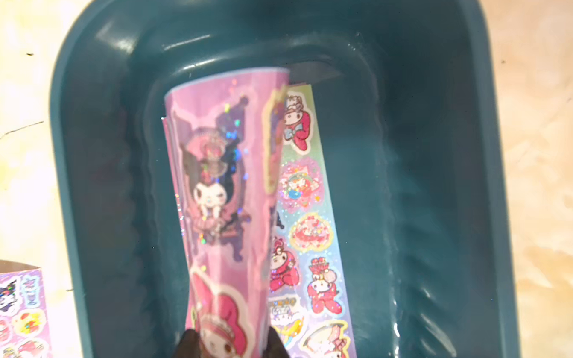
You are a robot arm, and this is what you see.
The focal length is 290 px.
Question: What distance separates the pink sheet located at (219, 199) from the camera?
Answer: 62 mm

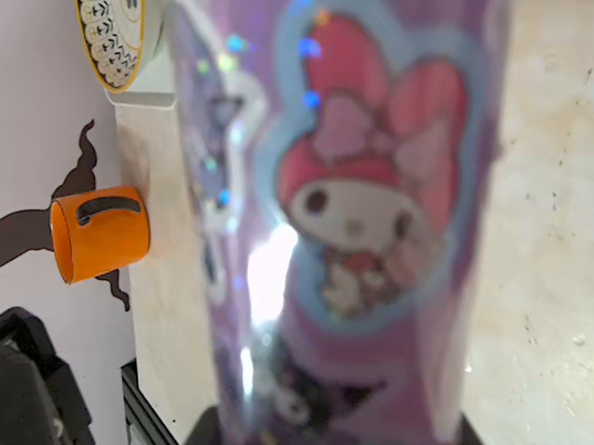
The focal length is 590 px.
Question: What distance separates the spot at (54, 376) from the camera?
Answer: 222 mm

